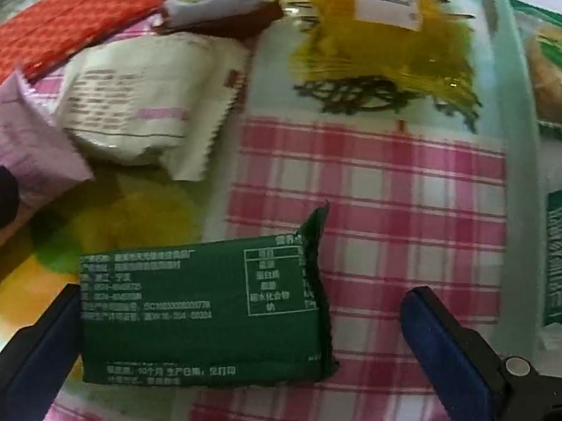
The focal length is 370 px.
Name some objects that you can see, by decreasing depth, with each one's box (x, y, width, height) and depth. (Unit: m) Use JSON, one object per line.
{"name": "clear plastic snack packet", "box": [55, 32, 194, 149], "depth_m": 0.123}
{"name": "dark green snack packet", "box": [79, 207, 258, 180], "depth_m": 0.092}

